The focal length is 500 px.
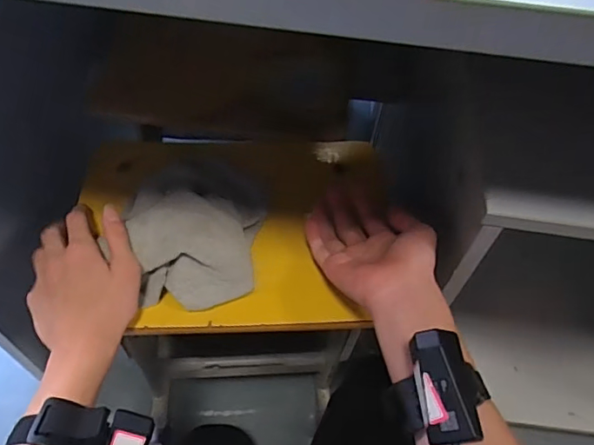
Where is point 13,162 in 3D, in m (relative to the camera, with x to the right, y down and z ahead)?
(-0.364, -0.077, 0.631)

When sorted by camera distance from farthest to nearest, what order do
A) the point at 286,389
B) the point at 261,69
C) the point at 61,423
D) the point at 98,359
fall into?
the point at 286,389
the point at 261,69
the point at 98,359
the point at 61,423

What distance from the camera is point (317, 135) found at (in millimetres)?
679

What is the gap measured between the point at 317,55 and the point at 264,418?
58.0 cm

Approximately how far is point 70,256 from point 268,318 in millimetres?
188

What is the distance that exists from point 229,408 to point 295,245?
0.46m

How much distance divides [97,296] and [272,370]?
0.39 m

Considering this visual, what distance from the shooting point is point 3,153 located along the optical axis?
0.61 m

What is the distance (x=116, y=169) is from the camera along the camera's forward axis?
56.1cm

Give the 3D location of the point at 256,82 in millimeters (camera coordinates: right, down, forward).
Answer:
(-52, -179, 634)

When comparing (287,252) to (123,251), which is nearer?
(123,251)

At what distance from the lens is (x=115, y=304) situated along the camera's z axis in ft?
1.39

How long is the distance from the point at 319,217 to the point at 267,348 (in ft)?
1.27

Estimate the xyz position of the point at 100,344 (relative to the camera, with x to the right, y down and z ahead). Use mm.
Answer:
(-162, 101, 408)

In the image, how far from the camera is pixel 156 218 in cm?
46.2

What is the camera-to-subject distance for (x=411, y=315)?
0.39m

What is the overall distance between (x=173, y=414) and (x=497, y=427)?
631mm

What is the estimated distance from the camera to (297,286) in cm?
49.7

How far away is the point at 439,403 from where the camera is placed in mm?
319

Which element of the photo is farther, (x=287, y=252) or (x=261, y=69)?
(x=261, y=69)

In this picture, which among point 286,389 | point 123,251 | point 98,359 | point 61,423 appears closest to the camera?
point 61,423

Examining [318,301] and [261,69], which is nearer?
[318,301]

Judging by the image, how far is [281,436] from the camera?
2.662 feet
